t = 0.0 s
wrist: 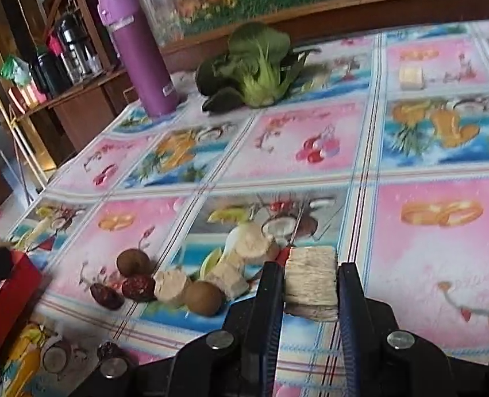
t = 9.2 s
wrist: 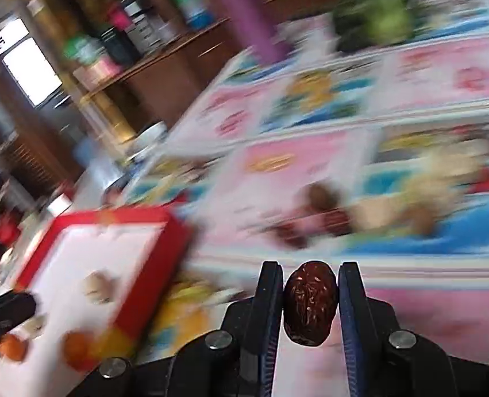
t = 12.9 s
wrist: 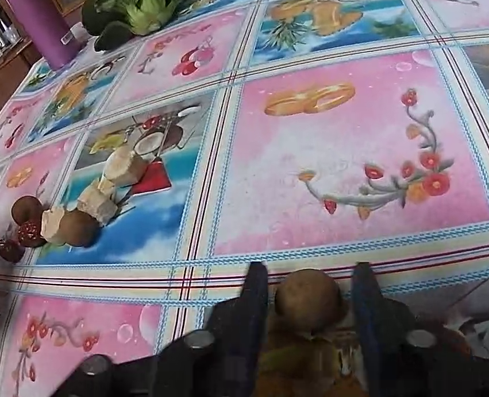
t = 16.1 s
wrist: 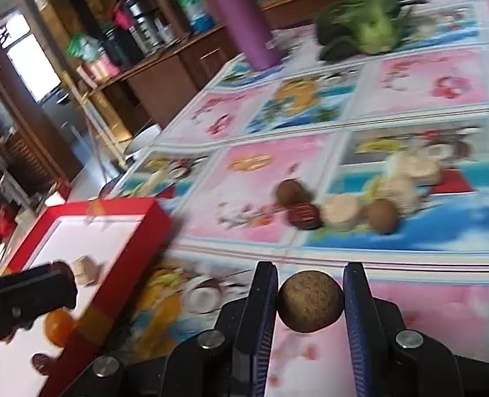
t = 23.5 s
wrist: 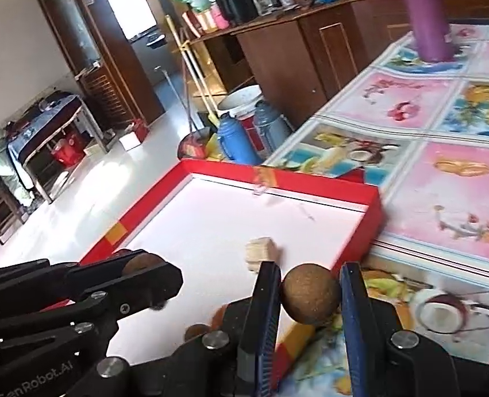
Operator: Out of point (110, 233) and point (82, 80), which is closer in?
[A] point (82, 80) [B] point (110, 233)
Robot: B
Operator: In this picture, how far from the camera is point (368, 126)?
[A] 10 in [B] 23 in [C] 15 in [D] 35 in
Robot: C
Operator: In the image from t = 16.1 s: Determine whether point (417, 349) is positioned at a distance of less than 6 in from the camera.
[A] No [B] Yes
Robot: B
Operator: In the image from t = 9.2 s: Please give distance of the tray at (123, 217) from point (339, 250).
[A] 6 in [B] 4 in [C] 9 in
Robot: C
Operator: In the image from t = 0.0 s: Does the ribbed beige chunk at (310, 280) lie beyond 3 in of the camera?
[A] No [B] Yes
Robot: B
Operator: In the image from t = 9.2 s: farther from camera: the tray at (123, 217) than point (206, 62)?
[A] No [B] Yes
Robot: A
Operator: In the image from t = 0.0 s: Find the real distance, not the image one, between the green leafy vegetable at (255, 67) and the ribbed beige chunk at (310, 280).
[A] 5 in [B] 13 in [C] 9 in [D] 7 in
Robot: B
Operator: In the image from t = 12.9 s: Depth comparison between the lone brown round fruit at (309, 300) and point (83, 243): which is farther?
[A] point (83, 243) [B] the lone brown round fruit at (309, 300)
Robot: A
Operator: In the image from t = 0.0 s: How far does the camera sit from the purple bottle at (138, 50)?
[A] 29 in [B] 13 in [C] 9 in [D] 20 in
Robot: D
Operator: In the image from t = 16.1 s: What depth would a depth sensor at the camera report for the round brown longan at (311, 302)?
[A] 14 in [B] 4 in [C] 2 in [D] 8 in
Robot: B
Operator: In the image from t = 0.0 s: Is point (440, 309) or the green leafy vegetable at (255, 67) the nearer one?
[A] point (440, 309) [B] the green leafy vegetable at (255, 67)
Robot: A
